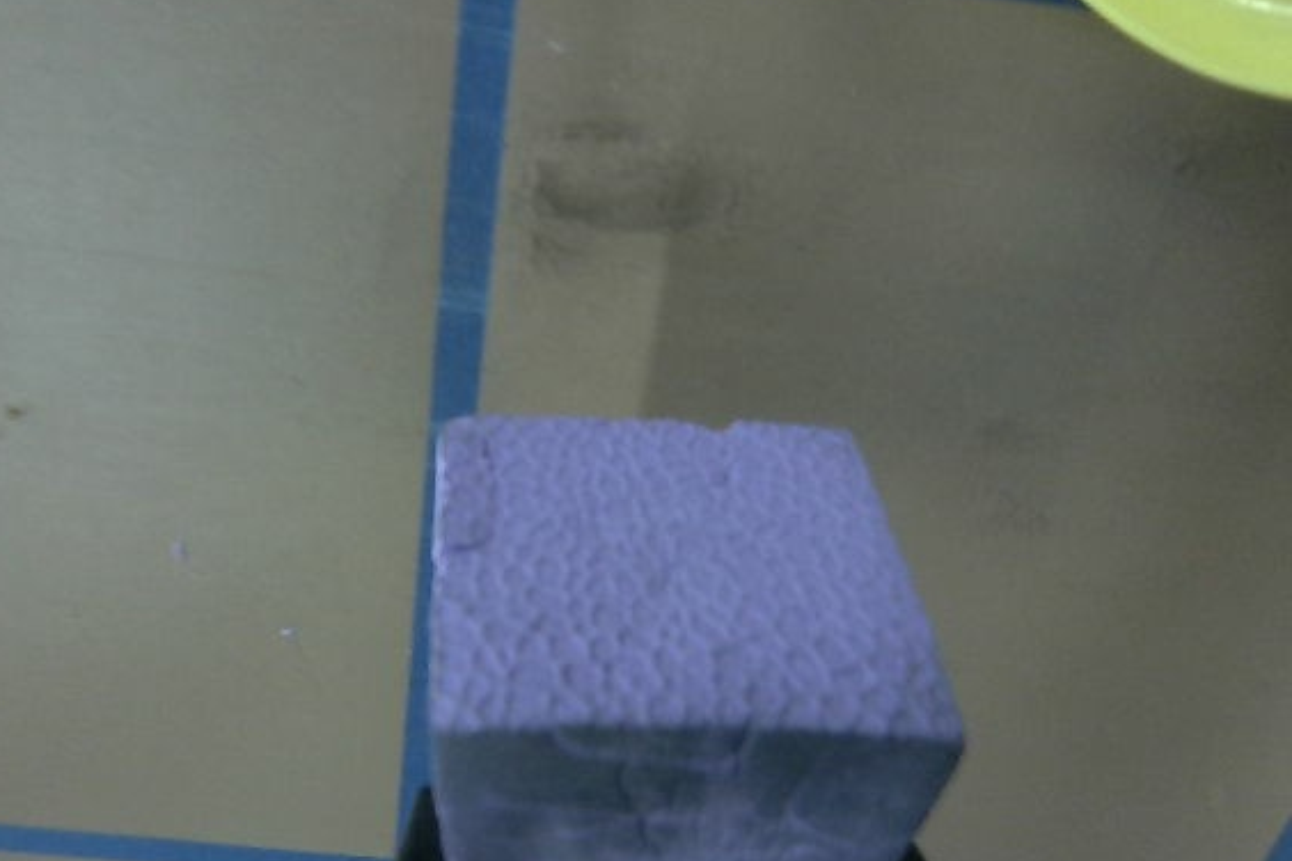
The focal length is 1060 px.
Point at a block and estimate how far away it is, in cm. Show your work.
Pixel: (699, 724)
Edges: (429, 705), (954, 705)
Apparent size = 954 - 429 = 525 px
Actual size ≈ 5.4 cm
Distance from the camera = focal length * actual size / apparent size = 1060 * 5.4 / 525 = 10.9 cm
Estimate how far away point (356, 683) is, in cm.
27.8
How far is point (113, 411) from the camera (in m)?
0.244
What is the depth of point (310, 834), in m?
0.302
